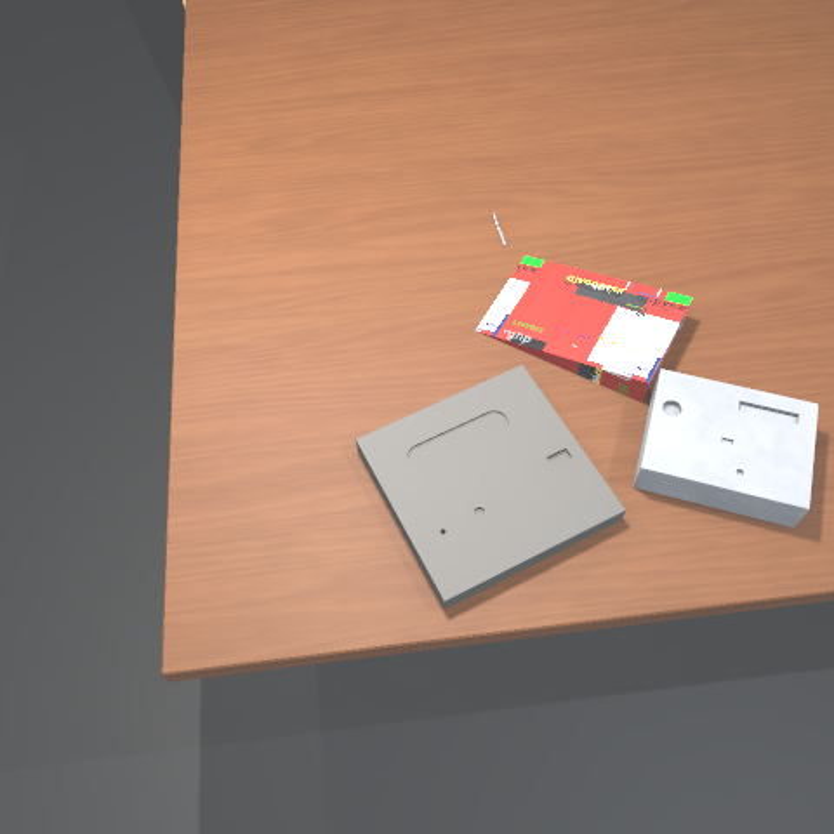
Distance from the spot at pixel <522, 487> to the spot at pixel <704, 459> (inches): 7
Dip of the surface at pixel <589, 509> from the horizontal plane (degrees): 0
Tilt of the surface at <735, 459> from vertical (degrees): 90
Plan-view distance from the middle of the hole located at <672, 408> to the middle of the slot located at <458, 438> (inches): 9
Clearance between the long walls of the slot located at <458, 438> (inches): 1
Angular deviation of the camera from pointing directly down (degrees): 31
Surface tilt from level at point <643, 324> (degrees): 11
